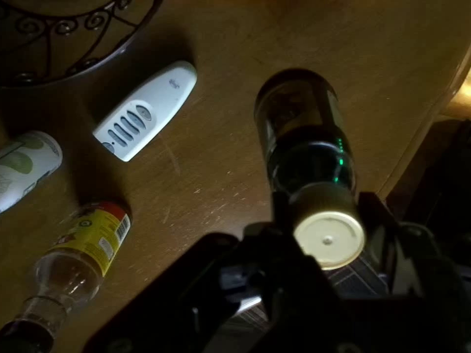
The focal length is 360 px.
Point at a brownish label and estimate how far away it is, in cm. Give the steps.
Pixel: (294, 104)
Edges: (259, 124), (315, 97)
Apparent span = sqrt((315 - 259)**2 + (124 - 97)**2) = 62 px
Real span ~ 3.9 cm
Distance = focal length * real span / apparent span = 360 * 3.9 / 62 = 22.6 cm
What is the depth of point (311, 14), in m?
0.359
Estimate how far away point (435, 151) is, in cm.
122.0
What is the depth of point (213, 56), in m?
0.374
